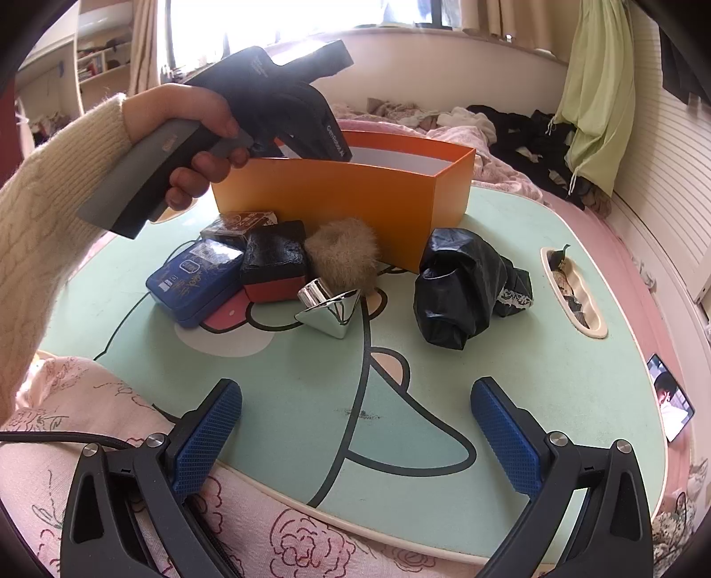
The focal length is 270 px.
i need the depth for the dark packet at (240,222)
Answer in cm. A rough figure will do.
Answer: roughly 20cm
Tell me the distance from the camera to the black-and-red box at (276,262). Answer in cm. A rough figure will do.
Answer: roughly 15cm
How much depth separates the black plastic bag at (457,289) from the blue tin at (195,276) (cm)? A rough figure will do.
Answer: roughly 4cm
Distance between the dark packet at (240,222) and the black plastic bag at (457,289) please
Answer in cm. A rough figure will do.
Answer: roughly 18cm
When you look at this picture and think about how far things are from the camera, which would you say is nearer, the orange box at (337,195) or the brown fur ball at (342,253)?
Answer: the brown fur ball
